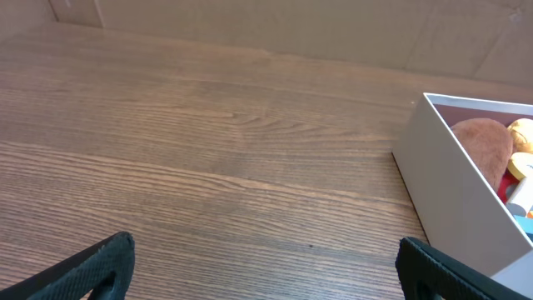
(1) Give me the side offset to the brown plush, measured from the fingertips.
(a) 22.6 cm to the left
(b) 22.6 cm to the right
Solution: (b)
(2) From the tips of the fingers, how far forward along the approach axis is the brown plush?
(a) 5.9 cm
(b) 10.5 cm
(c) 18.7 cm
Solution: (c)
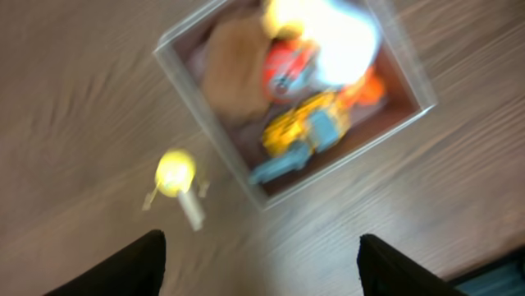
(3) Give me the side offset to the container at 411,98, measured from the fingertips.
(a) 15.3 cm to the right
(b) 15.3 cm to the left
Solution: (a)
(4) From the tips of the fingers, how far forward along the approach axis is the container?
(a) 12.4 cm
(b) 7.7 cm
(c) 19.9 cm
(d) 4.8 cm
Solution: (c)
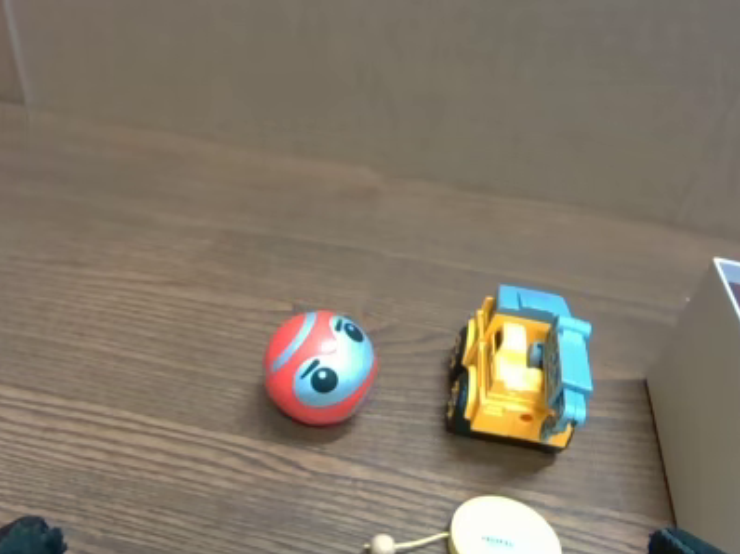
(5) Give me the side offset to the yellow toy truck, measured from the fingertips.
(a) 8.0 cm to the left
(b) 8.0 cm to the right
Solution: (b)
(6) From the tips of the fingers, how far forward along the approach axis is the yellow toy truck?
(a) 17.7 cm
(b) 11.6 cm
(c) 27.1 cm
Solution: (a)
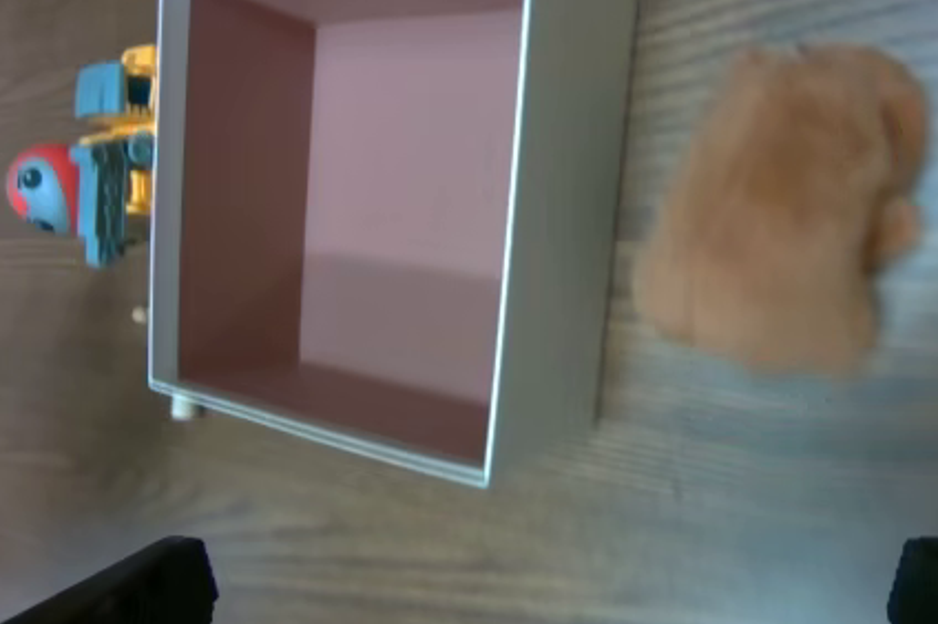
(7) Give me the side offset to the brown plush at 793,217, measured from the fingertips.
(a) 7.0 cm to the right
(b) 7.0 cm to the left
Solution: (a)
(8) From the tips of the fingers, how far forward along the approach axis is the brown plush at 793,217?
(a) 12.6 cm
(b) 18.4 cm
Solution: (a)
